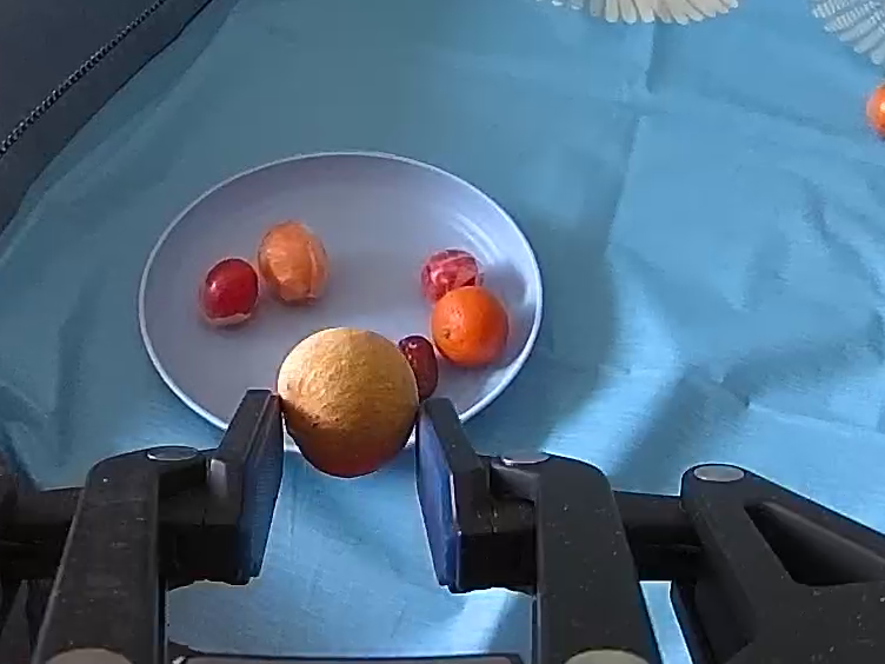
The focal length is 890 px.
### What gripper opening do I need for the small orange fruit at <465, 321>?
36 mm

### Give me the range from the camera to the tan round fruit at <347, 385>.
131 mm

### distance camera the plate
489 mm

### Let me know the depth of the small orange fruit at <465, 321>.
404 mm

